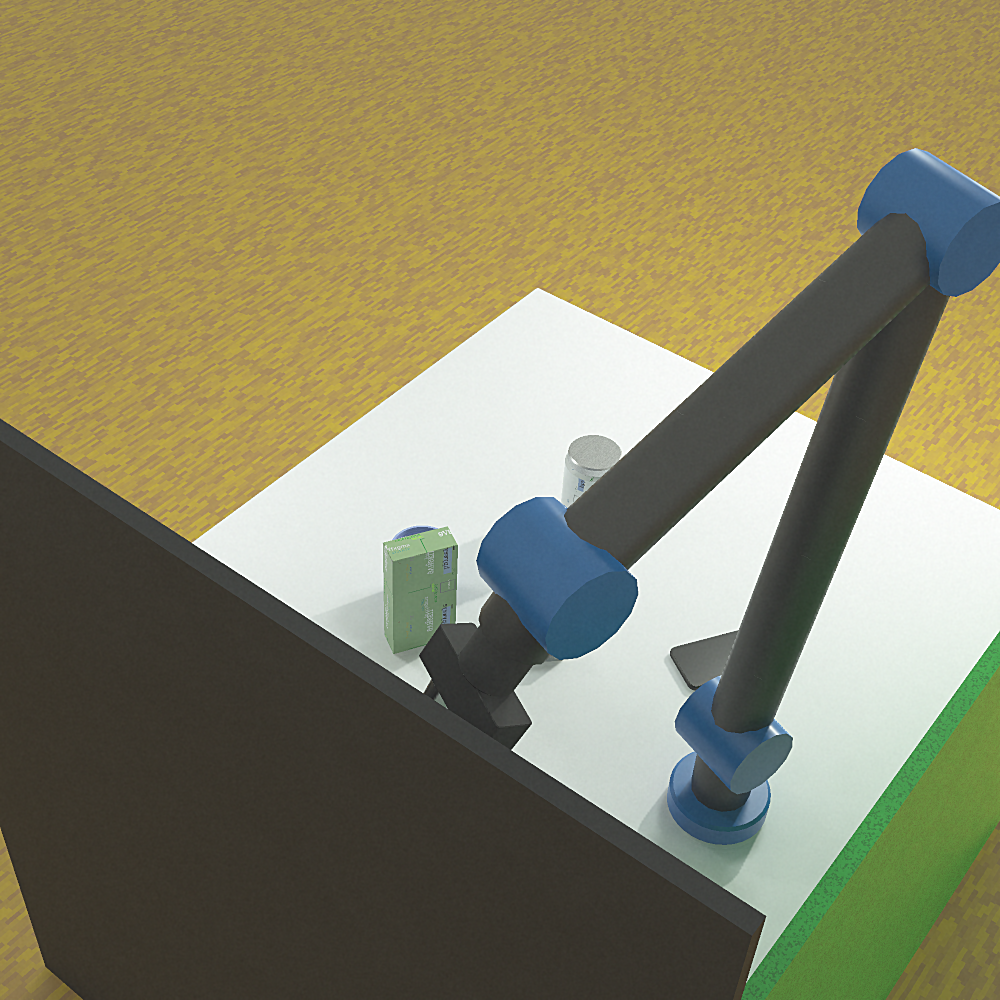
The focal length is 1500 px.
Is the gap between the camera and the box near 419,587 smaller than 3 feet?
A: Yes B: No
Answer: B
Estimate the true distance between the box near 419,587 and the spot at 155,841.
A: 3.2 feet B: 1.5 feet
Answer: B
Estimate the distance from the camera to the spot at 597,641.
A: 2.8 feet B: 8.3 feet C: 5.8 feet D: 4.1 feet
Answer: D
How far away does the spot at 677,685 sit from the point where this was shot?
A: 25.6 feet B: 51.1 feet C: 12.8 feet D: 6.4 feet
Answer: D
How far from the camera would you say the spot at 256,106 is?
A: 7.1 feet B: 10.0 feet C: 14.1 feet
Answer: C
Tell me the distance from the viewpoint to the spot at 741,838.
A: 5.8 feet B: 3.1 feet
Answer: A
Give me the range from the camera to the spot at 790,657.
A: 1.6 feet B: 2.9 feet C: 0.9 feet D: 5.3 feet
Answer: D
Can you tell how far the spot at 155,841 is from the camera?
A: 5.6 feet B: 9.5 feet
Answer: A
